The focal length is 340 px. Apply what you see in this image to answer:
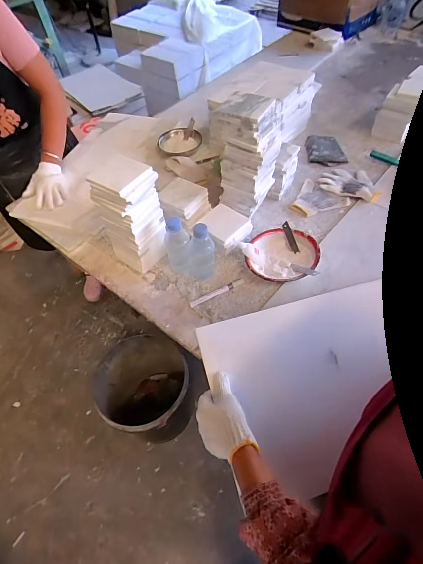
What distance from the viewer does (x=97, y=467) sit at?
138.6 centimetres

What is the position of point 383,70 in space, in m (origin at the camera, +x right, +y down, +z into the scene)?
(0.766, -0.940, 1.499)

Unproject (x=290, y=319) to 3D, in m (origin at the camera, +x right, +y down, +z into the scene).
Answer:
(0.148, 0.071, 0.629)

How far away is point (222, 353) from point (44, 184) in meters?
0.852

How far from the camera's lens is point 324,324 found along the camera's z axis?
0.627 m

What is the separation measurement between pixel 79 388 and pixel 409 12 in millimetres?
2386

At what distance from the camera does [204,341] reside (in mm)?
605

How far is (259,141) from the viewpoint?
0.762 metres

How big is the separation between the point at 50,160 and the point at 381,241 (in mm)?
1033

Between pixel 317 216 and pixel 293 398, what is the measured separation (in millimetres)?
553

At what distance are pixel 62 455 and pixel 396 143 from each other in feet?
5.785

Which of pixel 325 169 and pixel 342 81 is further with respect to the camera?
pixel 342 81

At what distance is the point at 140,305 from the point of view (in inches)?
32.55

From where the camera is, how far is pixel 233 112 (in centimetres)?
74.9

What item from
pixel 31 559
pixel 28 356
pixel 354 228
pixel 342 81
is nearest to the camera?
pixel 354 228

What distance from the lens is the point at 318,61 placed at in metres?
1.555

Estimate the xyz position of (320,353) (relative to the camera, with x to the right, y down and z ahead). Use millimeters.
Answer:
(200, 131, 621)

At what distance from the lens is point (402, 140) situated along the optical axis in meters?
1.118

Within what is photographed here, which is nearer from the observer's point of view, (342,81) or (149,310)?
(149,310)

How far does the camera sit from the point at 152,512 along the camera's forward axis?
127.7 cm

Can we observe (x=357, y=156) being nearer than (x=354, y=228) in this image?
No

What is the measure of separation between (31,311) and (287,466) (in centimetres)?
181.3

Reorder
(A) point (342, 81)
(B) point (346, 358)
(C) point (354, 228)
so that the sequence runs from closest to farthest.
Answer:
1. (B) point (346, 358)
2. (C) point (354, 228)
3. (A) point (342, 81)
